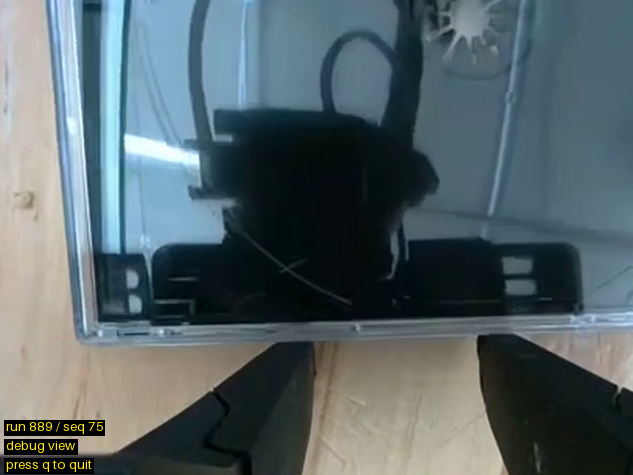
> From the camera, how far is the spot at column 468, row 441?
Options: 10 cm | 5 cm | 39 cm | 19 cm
10 cm
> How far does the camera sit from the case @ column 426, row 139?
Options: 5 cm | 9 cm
9 cm
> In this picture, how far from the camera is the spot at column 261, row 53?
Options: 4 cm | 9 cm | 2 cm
9 cm
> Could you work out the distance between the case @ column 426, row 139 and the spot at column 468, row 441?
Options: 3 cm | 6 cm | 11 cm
6 cm
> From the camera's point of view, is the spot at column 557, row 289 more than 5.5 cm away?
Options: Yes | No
Yes
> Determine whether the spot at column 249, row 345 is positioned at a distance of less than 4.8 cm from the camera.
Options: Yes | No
No
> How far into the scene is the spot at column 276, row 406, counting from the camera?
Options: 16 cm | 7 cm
7 cm
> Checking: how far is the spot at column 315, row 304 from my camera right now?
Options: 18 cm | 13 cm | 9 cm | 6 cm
9 cm
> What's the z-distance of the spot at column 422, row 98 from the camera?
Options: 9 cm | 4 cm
9 cm
